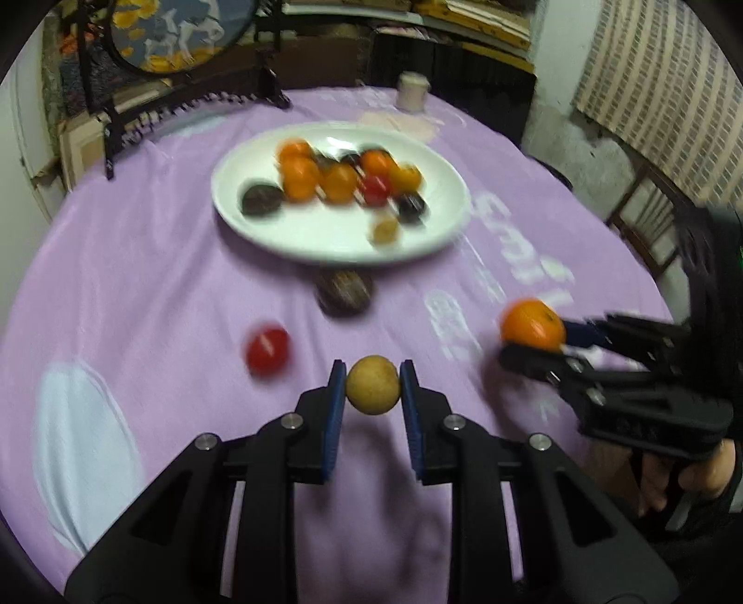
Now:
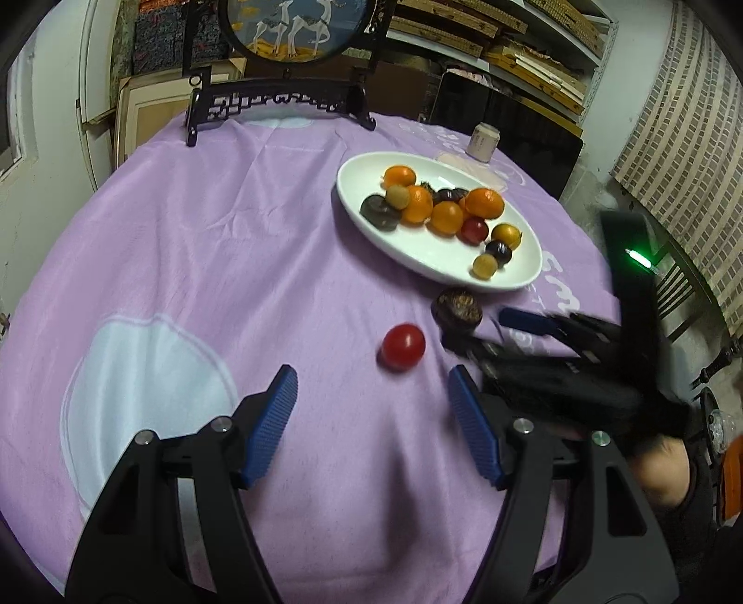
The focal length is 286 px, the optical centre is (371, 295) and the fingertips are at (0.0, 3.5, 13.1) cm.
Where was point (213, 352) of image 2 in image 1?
[108, 385]
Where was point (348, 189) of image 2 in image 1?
[224, 183]
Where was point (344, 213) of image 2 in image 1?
[217, 212]
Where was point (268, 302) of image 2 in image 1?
[145, 326]
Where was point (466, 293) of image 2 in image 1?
[349, 271]
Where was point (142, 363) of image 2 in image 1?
[67, 403]
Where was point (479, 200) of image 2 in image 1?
[369, 155]
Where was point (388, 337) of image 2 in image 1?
[243, 343]
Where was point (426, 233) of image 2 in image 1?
[321, 207]
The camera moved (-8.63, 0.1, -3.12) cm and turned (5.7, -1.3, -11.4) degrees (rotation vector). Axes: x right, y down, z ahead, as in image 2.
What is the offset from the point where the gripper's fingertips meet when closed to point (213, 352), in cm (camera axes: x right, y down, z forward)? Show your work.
In image 1: (108, 385)
Lens distortion: too large to triangulate
Estimated depth ≈ 15.4 cm
Right of the camera ≈ -9.7 cm
Down from the camera ≈ 3.5 cm
From the fingertips = (right, down, depth) - fingertips = (-9.7, 3.5, 15.4) - (0.0, 3.5, 13.1) = (-9.7, 0.0, 2.3) cm
Between the fingers? no
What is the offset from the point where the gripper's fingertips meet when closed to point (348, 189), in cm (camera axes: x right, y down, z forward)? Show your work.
In image 1: (224, 183)
Lens distortion: too large to triangulate
Estimated depth ≈ 28.3 cm
Right of the camera ≈ -2.5 cm
Down from the camera ≈ -11.0 cm
From the fingertips = (right, down, depth) - fingertips = (-2.5, -11.0, 28.3) - (0.0, 3.5, 13.1) = (-2.5, -14.5, 15.2) cm
Between the fingers? no
